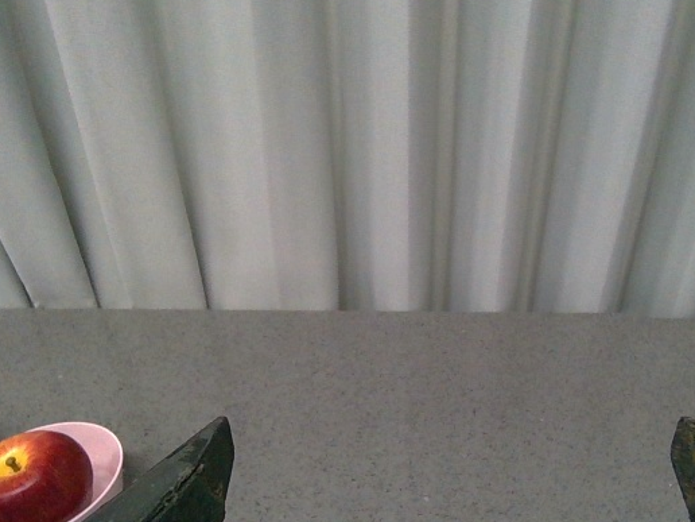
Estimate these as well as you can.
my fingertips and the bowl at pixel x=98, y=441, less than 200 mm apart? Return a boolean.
false
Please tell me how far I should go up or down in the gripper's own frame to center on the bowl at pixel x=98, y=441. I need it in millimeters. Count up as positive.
-250
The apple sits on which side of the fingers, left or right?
left
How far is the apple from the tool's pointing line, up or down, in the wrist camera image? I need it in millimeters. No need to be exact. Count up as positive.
-211
